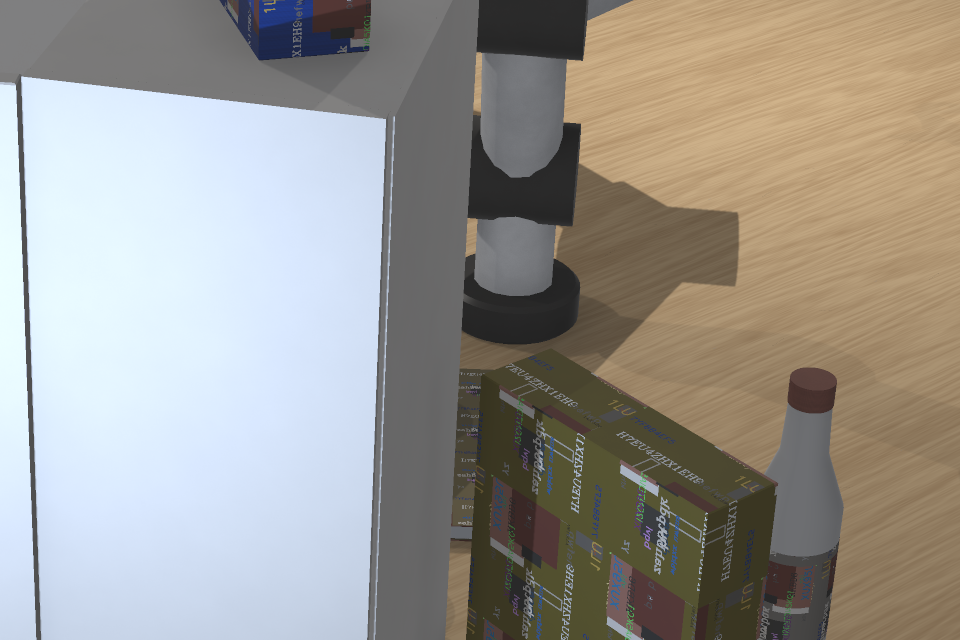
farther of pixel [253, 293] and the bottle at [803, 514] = The bottle at [803, 514].
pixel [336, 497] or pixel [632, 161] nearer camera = Pixel [336, 497].
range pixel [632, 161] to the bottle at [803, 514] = 86cm.
